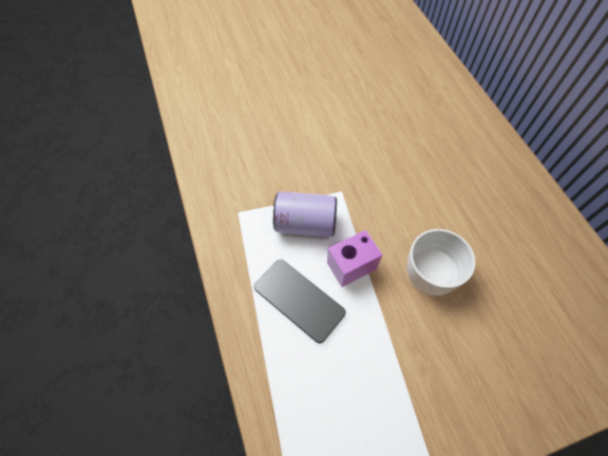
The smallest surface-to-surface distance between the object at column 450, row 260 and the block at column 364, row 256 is 1.8in.
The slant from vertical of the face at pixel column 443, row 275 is 90 deg.
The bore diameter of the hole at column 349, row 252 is 1.0in.
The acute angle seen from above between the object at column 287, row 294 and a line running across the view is 40 deg.
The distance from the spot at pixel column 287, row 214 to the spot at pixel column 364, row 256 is 5.8in.
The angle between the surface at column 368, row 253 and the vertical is 90 deg.
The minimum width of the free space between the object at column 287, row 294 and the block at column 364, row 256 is 1.0in.
